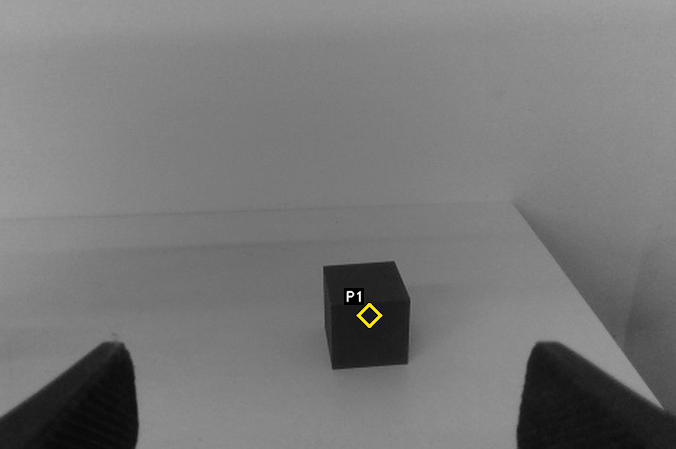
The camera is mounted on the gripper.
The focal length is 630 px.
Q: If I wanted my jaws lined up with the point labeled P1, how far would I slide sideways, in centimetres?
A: 3.8 cm to the right
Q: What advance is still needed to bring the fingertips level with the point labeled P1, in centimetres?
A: 25.0 cm
